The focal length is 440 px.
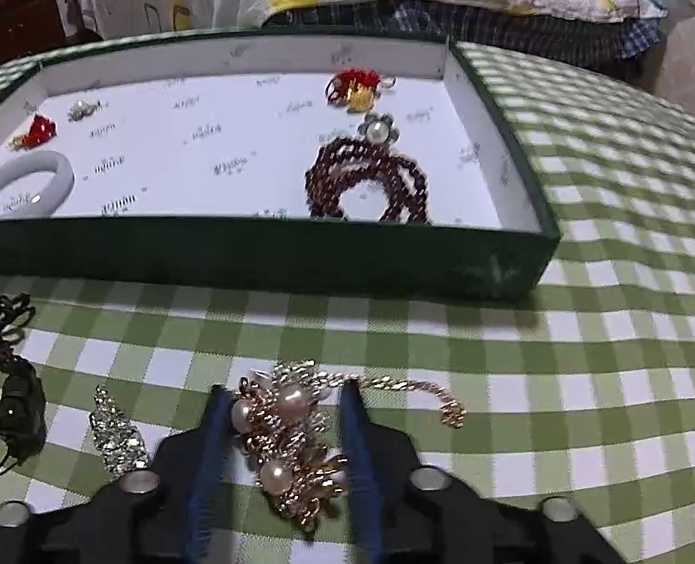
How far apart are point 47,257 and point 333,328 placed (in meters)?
0.119

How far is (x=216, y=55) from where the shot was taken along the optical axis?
11.01 inches

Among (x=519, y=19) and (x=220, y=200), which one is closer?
(x=220, y=200)

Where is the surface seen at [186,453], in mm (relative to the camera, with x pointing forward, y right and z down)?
(82, -32, 36)

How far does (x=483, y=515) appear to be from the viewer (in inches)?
2.62

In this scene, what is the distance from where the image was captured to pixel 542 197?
153 mm

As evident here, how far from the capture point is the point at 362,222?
0.133 meters

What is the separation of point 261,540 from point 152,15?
90.0cm

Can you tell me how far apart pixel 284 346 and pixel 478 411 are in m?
0.068

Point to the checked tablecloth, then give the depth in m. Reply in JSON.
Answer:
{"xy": [638, 417], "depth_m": 0.132}

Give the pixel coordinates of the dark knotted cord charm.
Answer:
(7, 382)

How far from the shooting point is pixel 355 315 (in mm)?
156

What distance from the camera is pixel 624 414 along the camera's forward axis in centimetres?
13.3

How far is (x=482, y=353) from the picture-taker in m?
0.149

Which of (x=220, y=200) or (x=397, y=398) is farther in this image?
(x=220, y=200)

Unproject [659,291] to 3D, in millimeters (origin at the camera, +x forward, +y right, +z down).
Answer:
(173, 152, 4)

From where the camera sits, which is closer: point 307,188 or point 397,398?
point 397,398

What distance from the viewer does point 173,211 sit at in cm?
18.7

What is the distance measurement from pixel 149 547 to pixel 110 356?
97mm

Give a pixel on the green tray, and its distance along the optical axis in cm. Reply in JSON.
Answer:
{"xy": [208, 257], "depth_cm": 14.7}
